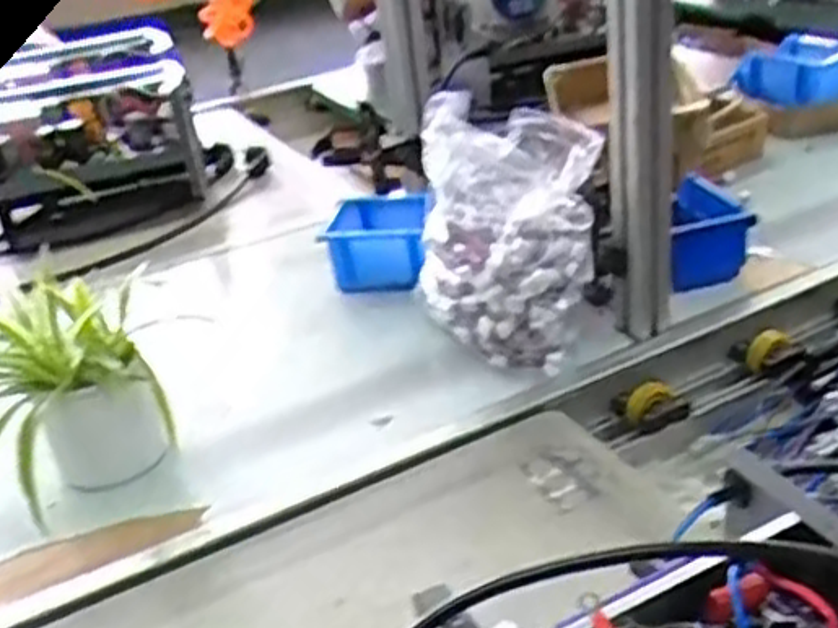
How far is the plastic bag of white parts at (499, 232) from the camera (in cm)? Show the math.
Endpoints: (519, 109), (517, 368)
Physical size ≈ 24.0 cm
Apparent size = √((519 − 517)² + (368 − 109)²) = 259 px
Focal length ≈ 990 px
Distance = focal length × physical size / apparent size = 990 × 24.0 / 259 = 91.7 cm
